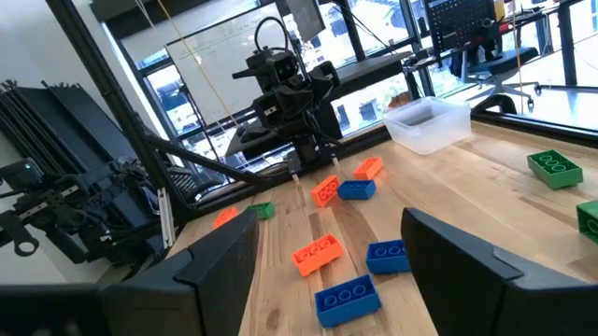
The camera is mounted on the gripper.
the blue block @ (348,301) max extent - 6.4cm
